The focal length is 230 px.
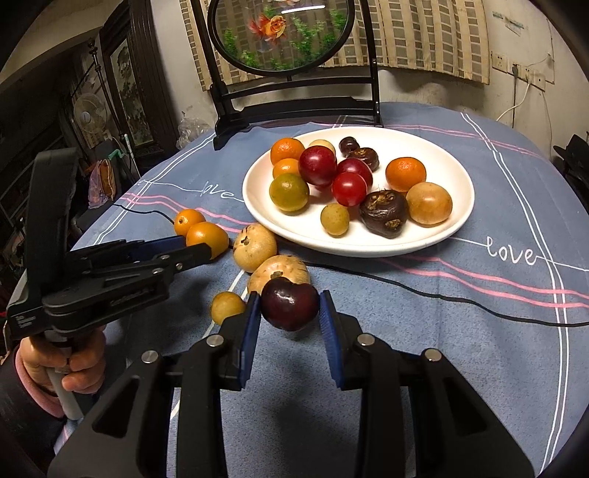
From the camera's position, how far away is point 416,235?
7.00 inches

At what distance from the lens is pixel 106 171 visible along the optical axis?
4.360 ft

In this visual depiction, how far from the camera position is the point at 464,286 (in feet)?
0.445

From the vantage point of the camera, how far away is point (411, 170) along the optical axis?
194 mm

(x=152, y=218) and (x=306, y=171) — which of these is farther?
(x=152, y=218)

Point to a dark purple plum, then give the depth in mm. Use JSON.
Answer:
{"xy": [290, 303], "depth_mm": 108}

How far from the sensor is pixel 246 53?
0.347 meters

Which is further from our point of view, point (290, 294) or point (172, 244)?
point (172, 244)

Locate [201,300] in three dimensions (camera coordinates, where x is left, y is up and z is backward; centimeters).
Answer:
(7.9, -5.4, -18.5)

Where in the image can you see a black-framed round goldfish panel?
[281, 32]

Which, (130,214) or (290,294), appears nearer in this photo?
(290,294)

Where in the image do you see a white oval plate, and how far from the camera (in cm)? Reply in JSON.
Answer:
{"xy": [455, 221], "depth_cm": 14.8}

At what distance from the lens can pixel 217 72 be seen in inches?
15.41

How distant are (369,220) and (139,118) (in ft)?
5.792

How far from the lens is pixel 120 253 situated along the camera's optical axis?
15.9 cm

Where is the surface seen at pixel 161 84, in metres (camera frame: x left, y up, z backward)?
(0.871, 1.040, -1.058)

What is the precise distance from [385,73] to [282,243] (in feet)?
3.317

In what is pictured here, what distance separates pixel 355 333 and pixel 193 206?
27.6 cm

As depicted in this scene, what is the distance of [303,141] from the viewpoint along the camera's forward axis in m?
0.312

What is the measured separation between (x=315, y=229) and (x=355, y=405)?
15.1cm

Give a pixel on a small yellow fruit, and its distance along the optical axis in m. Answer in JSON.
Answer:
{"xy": [226, 308], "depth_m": 0.152}
